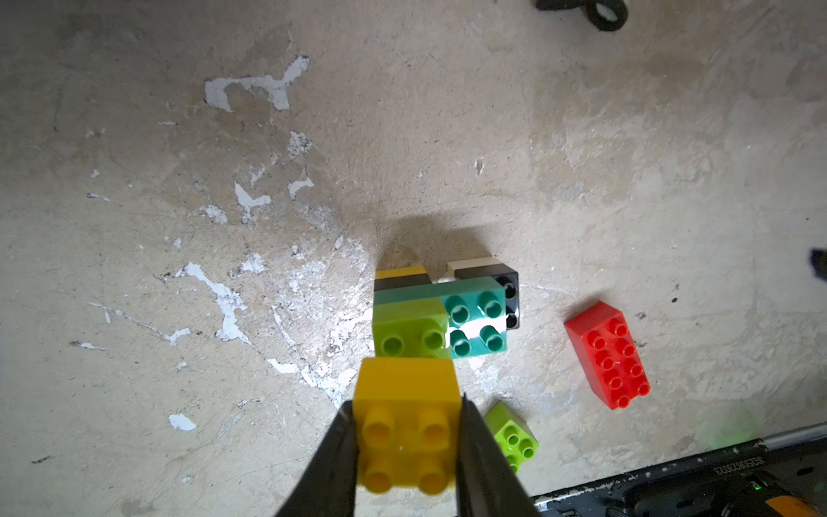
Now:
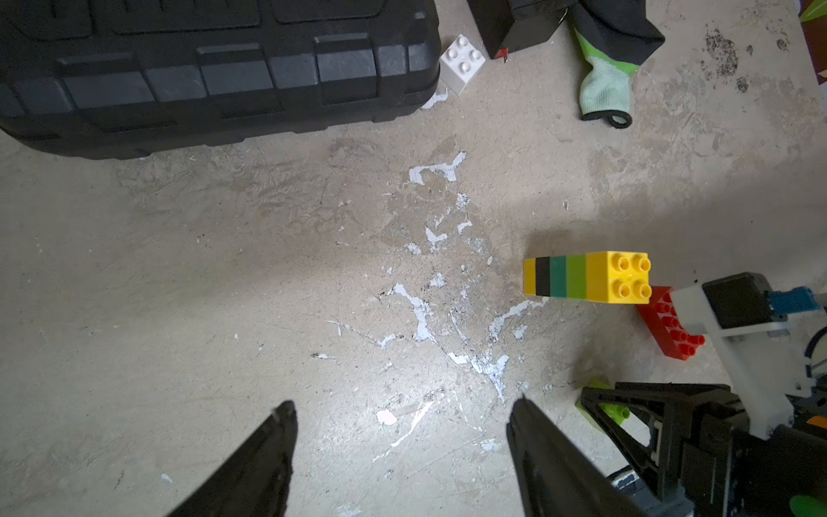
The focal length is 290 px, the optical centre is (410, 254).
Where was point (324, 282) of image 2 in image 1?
[76, 250]
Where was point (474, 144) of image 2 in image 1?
[324, 44]
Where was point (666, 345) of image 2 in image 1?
[596, 383]
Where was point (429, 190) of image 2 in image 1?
[240, 121]
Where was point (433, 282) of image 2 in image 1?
[247, 265]
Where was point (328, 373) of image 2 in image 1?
[97, 366]
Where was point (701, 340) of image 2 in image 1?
[642, 390]
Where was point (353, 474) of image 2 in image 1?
[143, 475]
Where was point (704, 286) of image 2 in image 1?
moved
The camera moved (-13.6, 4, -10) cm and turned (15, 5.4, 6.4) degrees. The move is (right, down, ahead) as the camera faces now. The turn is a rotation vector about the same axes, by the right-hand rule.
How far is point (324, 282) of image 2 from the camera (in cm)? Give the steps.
Match in image 1: (76, 250)
Lens distortion: small
Without the rotation = (76, 250) rotated by (-15, -5.4, -6.4) degrees = (-10, 379)
Parallax in x = -10 − 324 = -334 px
Pixels from centre = -10 − 410 = -420 px
Depth = (focal length × move right − pixels from centre × move ahead) / parallax = (290 × (-13.6) − (-420) × (-10)) / (-334) = (-3944 − 4200) / (-334) = -8144 / (-334) = 24.4 cm
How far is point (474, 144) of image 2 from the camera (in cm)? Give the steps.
Match in image 1: (324, 44)
Lens distortion: small, but non-square pixels can throw off triangulation
Depth by eye ≈ 28.0 cm
